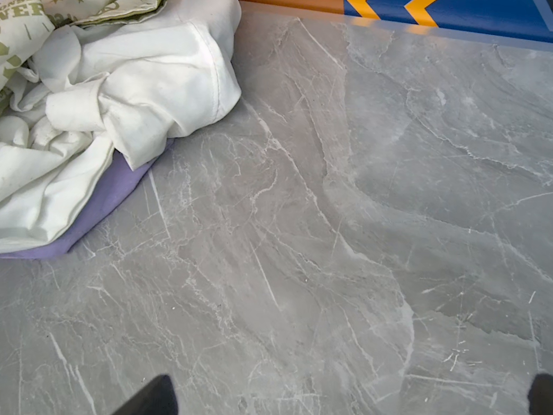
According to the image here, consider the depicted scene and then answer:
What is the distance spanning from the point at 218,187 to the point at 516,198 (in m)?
0.293

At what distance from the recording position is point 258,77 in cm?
44.4

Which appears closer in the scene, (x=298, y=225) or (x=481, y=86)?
(x=298, y=225)

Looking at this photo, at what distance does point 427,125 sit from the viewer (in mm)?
358

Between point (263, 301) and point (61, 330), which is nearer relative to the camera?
point (263, 301)

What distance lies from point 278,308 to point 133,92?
23.2 centimetres

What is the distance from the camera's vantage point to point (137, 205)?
1.292 feet

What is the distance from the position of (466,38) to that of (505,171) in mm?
191

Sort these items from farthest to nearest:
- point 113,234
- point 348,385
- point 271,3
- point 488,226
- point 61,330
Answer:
point 271,3, point 113,234, point 61,330, point 488,226, point 348,385

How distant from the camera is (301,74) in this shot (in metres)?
0.432

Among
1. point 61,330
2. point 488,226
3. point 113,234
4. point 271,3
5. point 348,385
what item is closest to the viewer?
point 348,385

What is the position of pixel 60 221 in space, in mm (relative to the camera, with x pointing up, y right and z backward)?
(-10, -176, -349)

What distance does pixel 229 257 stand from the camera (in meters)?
0.344

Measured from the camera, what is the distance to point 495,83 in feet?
1.191

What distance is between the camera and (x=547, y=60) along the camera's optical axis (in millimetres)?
360

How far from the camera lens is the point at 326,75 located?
1.386 ft

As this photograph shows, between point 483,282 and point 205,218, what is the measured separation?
26.2 centimetres

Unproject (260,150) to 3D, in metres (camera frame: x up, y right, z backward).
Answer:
(0.058, -0.014, -0.392)

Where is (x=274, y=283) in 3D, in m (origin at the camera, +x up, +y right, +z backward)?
(-0.062, 0.001, -0.323)

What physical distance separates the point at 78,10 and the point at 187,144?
0.492ft

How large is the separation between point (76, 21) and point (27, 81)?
68mm

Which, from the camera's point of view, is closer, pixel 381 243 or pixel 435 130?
pixel 381 243

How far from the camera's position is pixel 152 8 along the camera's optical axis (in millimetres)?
377
